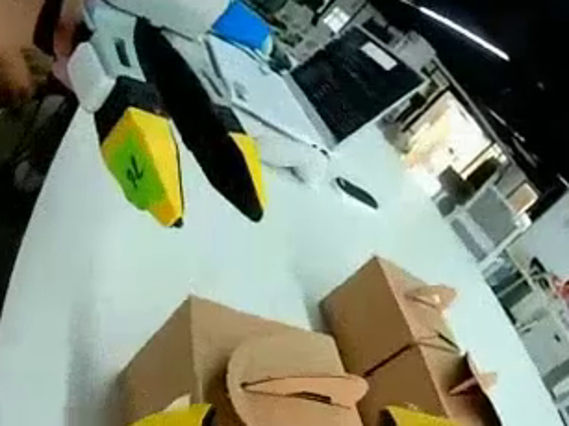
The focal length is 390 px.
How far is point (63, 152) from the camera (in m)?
0.282
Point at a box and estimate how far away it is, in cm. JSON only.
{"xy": [384, 310], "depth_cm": 33.2}
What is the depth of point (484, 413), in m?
0.279
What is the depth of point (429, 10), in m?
4.717
